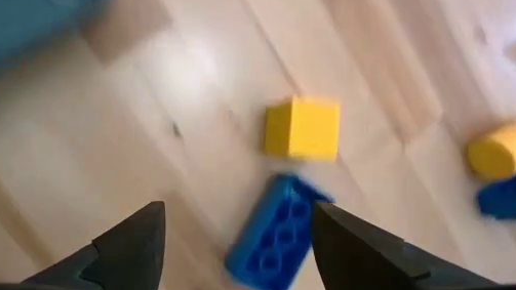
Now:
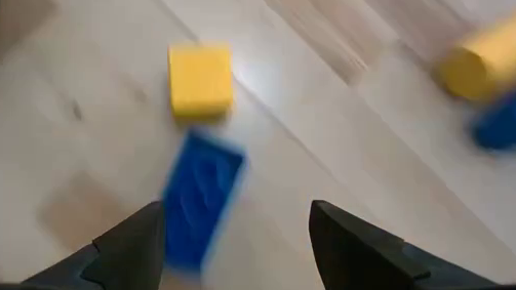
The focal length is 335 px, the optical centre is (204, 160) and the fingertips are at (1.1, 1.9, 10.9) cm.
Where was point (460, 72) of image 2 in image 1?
[487, 156]
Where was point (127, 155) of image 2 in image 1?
[217, 182]
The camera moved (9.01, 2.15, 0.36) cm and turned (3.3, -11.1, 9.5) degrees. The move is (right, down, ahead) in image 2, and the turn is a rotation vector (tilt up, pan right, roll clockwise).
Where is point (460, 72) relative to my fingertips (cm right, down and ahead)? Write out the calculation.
Same point in image 1: (487, 156)
Lens distortion: small
Without the rotation = (487, 156) rotated by (-3.3, 11.1, -9.5) degrees = (616, 114)
Shift in x = 616 - 460 = 156 px
Pixels from centre = 616 - 204 = 412 px
Depth = (focal length × move right - pixels from centre × move ahead) / shift = (335 × 9.01 - 412 × 0.36) / 156 = (3018.35 - 148.32) / 156 = 2870.03 / 156 = 18.4 cm
Right of the camera ≈ 14.2 cm
Down from the camera ≈ -4.9 cm
From the fingertips = (right, down, depth) - fingertips = (14.2, -4.9, 18.4) - (1.1, 1.9, 10.9) = (13.1, -6.8, 7.5) cm
Between the fingers? no
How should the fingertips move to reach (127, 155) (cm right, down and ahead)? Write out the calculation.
Same point in image 1: (217, 182)
Lens distortion: small
Without the rotation = (217, 182) rotated by (-3.3, 11.1, -9.5) degrees = (289, 194)
Shift in x = 289 - 127 = 162 px
Pixels from centre = 289 - 204 = 85 px
Depth = (focal length × move right - pixels from centre × move ahead) / shift = (335 × 9.01 - 85 × 0.36) / 162 = (3018.35 - 30.6) / 162 = 2987.75 / 162 = 18.4 cm
Right of the camera = (x - centre x) × depth / focal length = (127 - 204) × 18.4 / 335 = -4.2 cm
Down from the camera = (y - centre y) × depth / focal length = (155 - 160) × 18.4 / 335 = -0.3 cm
From the fingertips = (right, down, depth) - fingertips = (-4.2, -0.3, 18.4) - (1.1, 1.9, 10.9) = (-5.3, -2.2, 7.5) cm
Between the fingers? no
